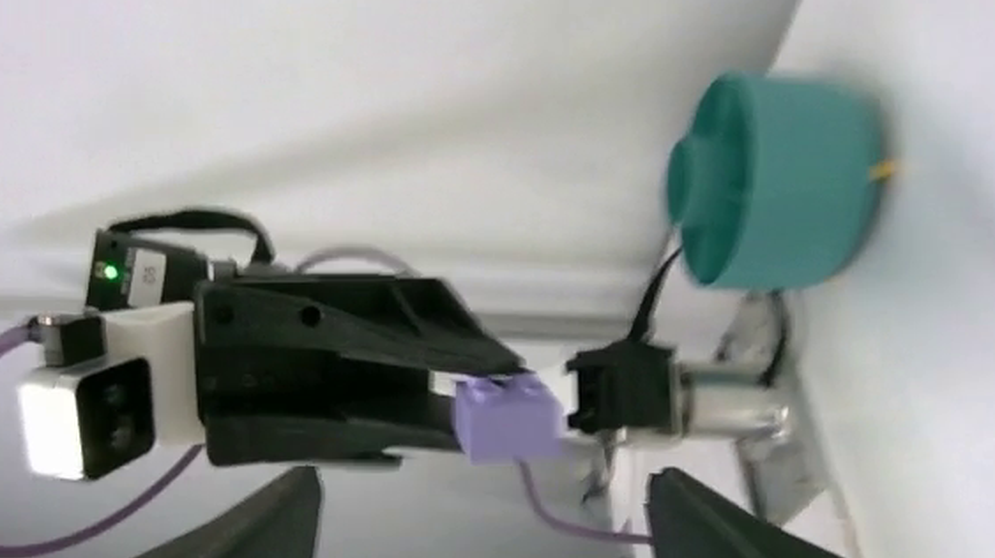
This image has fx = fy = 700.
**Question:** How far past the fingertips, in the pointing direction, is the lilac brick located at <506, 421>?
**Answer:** Roughly 60 millimetres.

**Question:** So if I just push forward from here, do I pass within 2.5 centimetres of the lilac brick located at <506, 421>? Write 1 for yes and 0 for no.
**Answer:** 0

